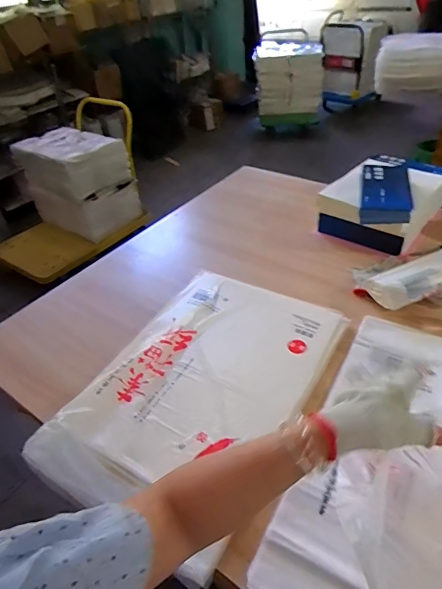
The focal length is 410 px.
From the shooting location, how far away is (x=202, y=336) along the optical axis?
89.6cm

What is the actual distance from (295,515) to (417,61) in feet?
8.26

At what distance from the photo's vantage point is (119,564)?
30.8cm

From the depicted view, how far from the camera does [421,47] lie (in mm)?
2170

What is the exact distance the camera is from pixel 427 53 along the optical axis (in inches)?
86.16

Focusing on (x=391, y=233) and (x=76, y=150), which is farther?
(x=76, y=150)

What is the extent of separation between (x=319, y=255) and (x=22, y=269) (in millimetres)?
1721

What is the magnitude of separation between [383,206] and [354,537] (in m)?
0.79

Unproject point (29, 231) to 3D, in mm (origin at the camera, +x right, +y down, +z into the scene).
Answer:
(-1121, -369, 2400)

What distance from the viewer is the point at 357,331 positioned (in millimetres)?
895

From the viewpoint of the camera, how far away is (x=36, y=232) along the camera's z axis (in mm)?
2352

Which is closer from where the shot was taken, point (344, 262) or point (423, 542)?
point (423, 542)

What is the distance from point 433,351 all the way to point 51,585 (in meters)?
0.81

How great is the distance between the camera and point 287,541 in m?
0.60

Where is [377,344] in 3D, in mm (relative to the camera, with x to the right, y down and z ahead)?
(340, 108, 879)

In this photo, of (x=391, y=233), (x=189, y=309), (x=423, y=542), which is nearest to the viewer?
(x=423, y=542)

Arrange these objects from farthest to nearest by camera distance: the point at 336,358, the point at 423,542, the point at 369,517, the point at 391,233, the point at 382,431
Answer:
1. the point at 391,233
2. the point at 336,358
3. the point at 423,542
4. the point at 369,517
5. the point at 382,431

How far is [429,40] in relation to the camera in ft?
7.04

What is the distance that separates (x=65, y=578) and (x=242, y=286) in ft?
2.66

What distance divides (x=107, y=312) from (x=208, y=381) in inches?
16.16

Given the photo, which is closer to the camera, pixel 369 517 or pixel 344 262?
pixel 369 517

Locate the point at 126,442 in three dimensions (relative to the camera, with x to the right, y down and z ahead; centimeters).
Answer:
(-16.4, 25.7, 71.2)

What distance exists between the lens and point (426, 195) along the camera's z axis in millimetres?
1109
